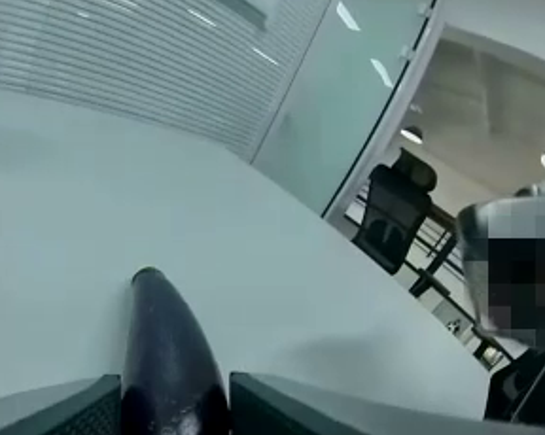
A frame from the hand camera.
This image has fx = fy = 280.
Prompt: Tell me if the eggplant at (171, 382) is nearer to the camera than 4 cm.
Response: Nope

